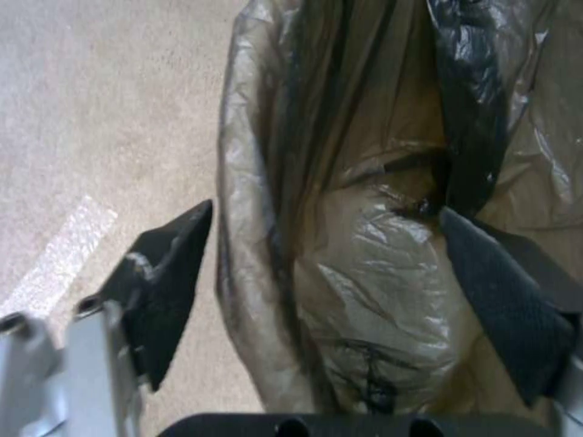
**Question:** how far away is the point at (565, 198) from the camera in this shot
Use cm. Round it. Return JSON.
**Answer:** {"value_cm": 21}

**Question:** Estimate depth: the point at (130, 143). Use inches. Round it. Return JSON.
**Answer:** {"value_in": 14}

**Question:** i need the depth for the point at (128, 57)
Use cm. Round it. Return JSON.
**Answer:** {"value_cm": 40}

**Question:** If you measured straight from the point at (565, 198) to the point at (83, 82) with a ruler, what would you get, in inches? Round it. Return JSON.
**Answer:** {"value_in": 20}

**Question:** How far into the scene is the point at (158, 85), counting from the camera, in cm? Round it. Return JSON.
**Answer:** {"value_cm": 39}

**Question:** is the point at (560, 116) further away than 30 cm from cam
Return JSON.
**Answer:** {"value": false}

